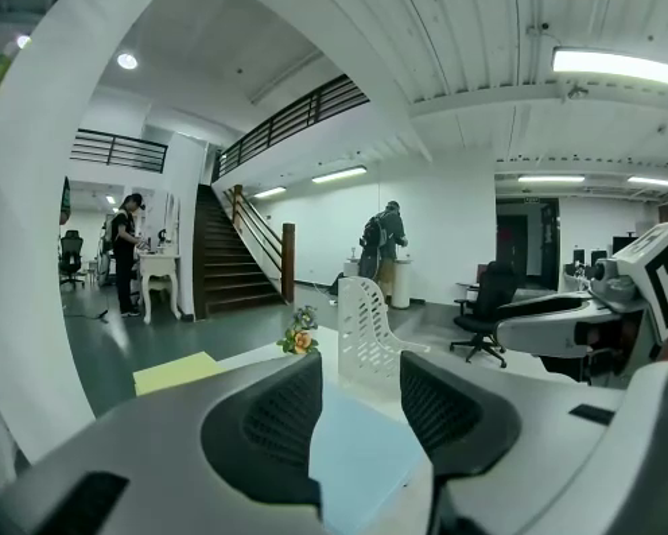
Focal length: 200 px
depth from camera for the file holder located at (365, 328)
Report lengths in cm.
55.9 cm

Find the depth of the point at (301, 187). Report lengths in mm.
4842 mm

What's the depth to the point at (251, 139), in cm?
432.5 cm

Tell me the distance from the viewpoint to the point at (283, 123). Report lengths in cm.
350.3 cm

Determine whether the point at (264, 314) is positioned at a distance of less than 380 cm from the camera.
Yes

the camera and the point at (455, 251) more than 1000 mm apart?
Yes

